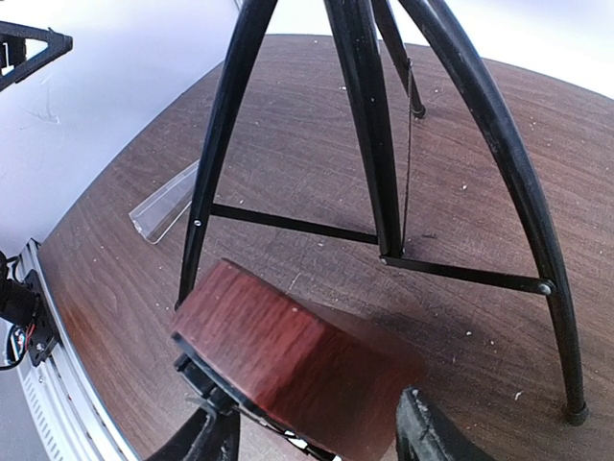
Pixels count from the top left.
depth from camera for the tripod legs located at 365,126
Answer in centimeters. 15.7
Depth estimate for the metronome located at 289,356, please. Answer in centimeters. 7.1
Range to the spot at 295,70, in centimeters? 53.5
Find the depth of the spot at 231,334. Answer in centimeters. 7.6
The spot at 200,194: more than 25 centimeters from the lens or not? No.
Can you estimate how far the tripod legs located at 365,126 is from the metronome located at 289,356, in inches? 4.8
